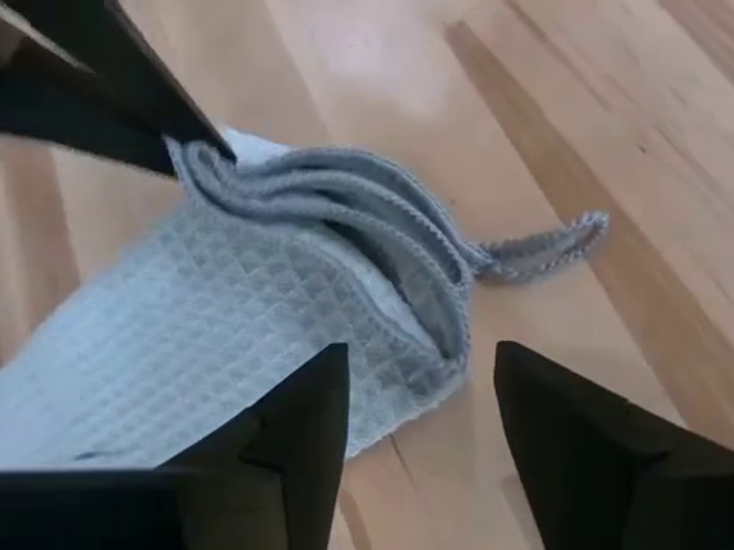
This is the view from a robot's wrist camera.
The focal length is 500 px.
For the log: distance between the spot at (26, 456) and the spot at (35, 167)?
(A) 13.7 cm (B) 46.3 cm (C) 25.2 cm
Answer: A
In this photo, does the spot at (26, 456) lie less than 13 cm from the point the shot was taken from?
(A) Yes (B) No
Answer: B
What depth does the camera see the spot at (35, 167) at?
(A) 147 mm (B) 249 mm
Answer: B
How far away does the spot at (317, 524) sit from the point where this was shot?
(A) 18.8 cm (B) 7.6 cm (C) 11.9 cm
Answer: B
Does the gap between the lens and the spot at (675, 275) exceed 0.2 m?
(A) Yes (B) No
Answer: B
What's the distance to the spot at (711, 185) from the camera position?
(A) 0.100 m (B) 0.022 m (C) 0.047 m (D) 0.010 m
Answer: A
